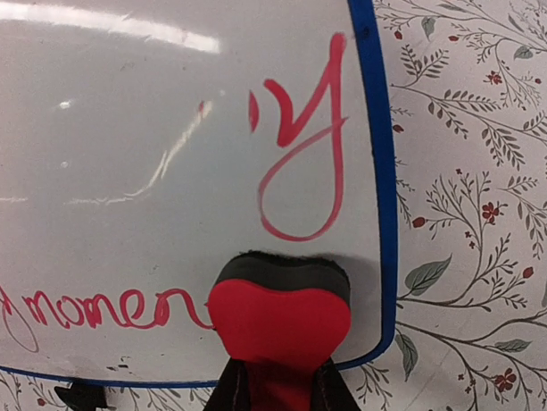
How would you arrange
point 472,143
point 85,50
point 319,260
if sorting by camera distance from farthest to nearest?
point 472,143
point 319,260
point 85,50

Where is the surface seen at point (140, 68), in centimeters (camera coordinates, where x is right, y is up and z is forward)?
(-3.2, 3.3, 6.4)

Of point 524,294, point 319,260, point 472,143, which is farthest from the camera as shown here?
point 472,143

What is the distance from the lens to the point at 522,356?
12.7 cm

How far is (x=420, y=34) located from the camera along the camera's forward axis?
199 millimetres

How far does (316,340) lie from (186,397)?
12.6cm

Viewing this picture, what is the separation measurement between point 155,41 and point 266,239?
0.06m

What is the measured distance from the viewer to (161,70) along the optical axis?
0.07 m

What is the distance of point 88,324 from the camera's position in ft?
0.37

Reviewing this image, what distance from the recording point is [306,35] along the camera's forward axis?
0.06 m

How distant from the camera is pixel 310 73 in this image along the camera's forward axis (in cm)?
6.6

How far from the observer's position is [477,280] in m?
0.15

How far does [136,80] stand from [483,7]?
0.32 m

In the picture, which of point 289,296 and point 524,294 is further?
point 524,294

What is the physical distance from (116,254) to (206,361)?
0.07 metres

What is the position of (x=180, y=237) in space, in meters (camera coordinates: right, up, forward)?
(-0.028, -0.009, 0.088)

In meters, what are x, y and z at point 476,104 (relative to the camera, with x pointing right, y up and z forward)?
(0.145, 0.072, 0.176)

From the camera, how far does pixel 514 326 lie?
133 millimetres

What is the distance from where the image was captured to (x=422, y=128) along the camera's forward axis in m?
0.18

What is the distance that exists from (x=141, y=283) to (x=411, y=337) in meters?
0.14

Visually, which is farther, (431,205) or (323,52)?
(431,205)

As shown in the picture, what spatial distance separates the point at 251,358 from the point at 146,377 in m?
0.10

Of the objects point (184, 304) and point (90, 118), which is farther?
point (184, 304)
